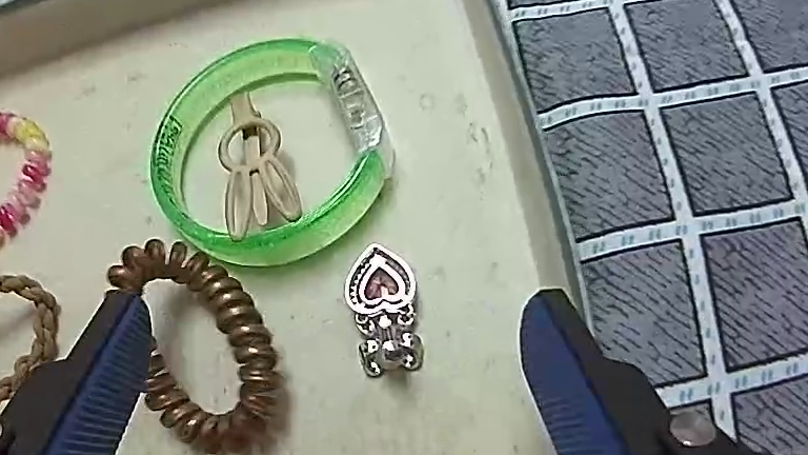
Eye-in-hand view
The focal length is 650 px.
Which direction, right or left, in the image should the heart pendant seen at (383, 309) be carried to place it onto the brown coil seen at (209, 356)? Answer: Left
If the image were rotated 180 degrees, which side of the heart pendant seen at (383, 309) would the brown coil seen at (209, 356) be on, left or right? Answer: Right
